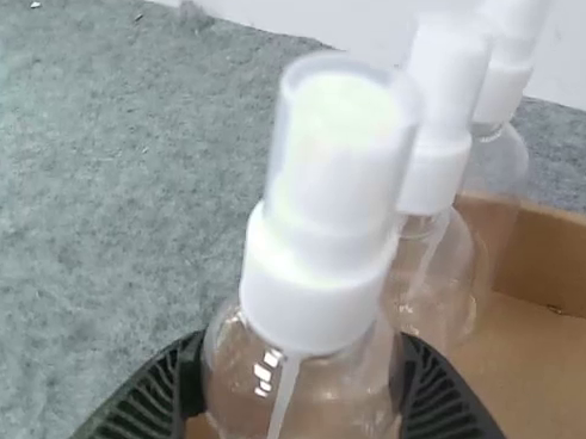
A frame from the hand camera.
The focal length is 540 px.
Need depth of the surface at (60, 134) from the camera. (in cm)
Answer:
It's roughly 34.2 centimetres from the lens.
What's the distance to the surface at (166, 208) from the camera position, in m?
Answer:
Depth: 0.290 metres.
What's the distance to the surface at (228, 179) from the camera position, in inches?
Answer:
The surface at (228, 179) sits about 12.0 inches away.
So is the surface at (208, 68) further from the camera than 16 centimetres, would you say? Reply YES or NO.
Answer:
YES.
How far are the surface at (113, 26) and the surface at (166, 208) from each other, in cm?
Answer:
Around 21.6 centimetres.
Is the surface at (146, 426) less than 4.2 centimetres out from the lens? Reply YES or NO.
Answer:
NO.
